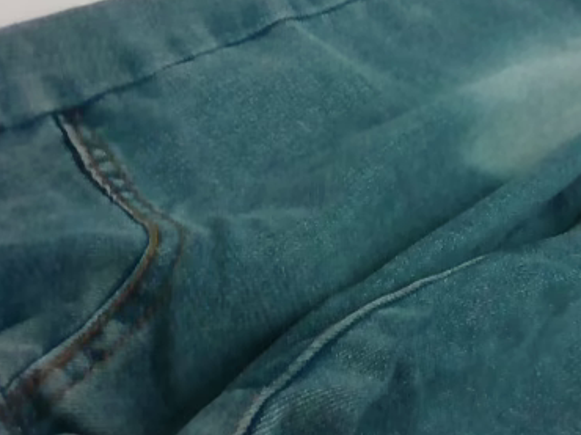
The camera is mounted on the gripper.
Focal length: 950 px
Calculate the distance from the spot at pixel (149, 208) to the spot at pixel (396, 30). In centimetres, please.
15.2 centimetres
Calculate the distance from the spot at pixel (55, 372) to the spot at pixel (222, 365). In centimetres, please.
4.2 centimetres
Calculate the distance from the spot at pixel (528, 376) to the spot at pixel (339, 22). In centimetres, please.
15.5 centimetres
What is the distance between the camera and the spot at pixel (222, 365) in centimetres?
24.6 centimetres
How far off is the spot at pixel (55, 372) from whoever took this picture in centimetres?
22.6 centimetres
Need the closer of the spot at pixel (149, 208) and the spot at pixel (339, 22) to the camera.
the spot at pixel (149, 208)
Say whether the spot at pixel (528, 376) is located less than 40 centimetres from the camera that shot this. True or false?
true
